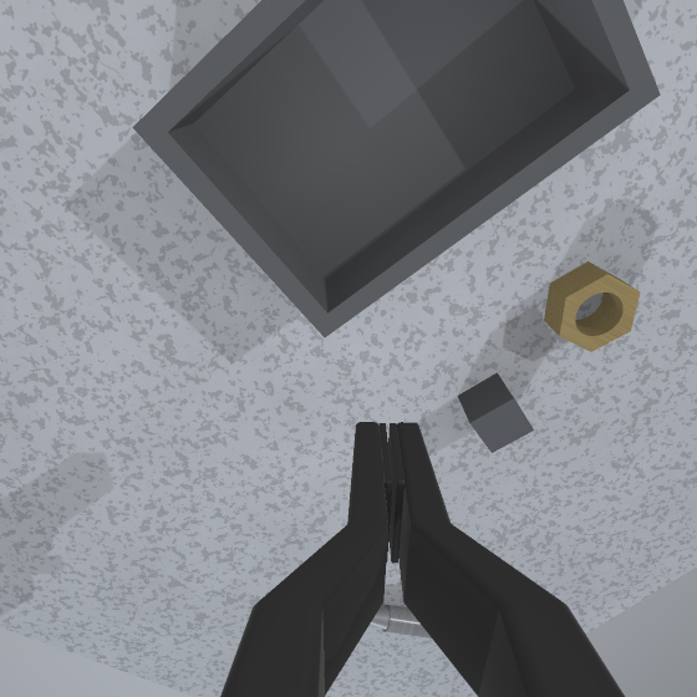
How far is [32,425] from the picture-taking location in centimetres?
24.3

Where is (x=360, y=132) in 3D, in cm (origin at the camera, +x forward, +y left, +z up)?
(18.6, -0.4, 8.1)

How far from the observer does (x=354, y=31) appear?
6.71 inches

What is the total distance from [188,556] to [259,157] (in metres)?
0.232

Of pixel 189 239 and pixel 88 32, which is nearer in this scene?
pixel 88 32

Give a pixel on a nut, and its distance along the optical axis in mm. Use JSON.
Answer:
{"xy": [605, 315], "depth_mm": 224}

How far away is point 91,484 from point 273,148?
0.200m

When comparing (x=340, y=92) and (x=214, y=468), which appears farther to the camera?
(x=214, y=468)

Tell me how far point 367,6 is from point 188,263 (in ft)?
0.383

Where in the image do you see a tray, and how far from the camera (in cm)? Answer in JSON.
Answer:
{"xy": [388, 128], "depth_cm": 18.6}

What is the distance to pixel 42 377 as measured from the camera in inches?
9.10

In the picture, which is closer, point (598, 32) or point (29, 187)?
point (598, 32)

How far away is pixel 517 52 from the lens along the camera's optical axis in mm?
176

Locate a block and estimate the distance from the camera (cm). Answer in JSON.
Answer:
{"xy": [494, 413], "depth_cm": 22.8}

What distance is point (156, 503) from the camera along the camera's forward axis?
0.272 meters

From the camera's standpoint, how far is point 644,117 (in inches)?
7.55

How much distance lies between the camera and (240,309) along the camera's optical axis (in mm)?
220

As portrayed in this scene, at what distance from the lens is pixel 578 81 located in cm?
17.7

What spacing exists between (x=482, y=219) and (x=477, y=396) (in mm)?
100

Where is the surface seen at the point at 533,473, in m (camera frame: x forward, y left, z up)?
(0.278, -0.104, -0.071)
